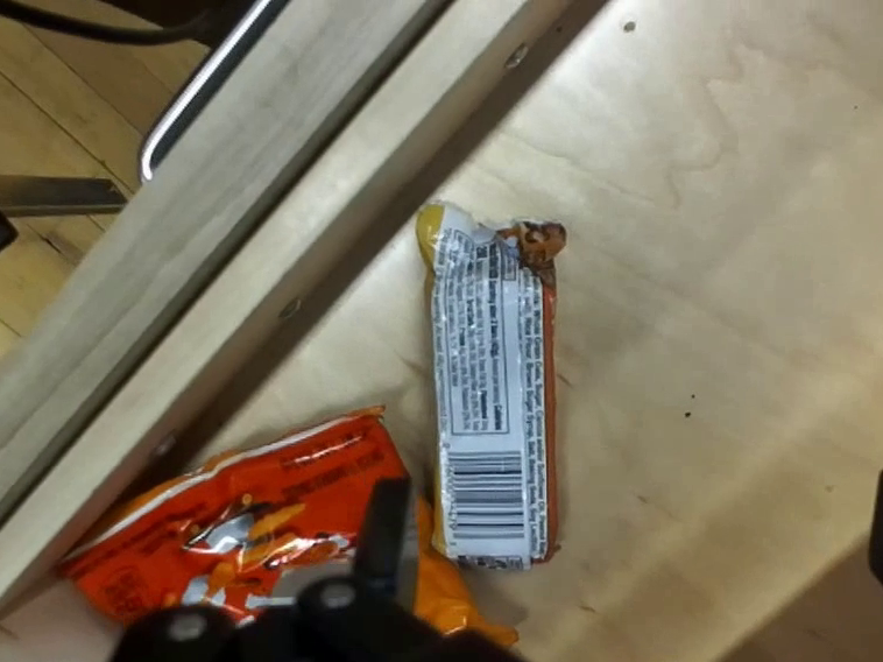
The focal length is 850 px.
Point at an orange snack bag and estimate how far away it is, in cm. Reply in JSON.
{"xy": [245, 525], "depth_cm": 28.1}
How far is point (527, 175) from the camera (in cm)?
27.4
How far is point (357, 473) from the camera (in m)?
0.281
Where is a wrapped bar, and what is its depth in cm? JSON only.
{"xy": [493, 385], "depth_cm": 27.2}
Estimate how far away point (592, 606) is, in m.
0.319
